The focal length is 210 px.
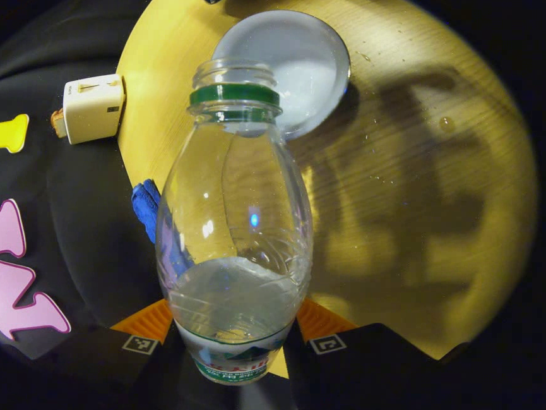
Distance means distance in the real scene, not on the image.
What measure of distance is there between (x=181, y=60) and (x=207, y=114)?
0.203m

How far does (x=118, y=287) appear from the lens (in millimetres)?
307

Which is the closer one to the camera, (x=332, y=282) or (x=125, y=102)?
(x=332, y=282)

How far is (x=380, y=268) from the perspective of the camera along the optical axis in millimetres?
128

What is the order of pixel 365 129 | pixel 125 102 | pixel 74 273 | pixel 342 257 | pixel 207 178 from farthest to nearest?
pixel 125 102 → pixel 74 273 → pixel 342 257 → pixel 365 129 → pixel 207 178

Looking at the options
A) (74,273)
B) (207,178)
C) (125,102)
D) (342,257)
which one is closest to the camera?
(207,178)

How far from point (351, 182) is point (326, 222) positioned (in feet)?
0.128

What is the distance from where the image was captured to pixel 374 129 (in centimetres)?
10.0

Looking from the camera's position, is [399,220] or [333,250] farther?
[333,250]

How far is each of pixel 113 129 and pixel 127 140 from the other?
9.8cm

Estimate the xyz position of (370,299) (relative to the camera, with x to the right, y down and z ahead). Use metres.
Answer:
(0.088, 0.088, 0.140)

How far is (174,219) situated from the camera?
67 millimetres

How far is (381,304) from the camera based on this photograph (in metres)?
0.135

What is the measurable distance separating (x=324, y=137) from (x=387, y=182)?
51mm

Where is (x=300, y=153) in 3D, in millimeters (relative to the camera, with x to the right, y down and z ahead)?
(20, -40, 138)

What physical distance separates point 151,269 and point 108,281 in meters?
0.113

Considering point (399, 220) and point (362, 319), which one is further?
point (362, 319)

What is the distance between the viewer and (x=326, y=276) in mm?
161

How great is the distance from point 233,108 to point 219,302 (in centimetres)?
8.6

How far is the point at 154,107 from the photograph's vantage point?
0.239m

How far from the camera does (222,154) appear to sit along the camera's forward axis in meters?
0.067

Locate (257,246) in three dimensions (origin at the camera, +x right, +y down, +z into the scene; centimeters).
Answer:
(-0.5, 1.7, 7.0)

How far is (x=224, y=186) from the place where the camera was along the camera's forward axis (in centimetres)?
6.6
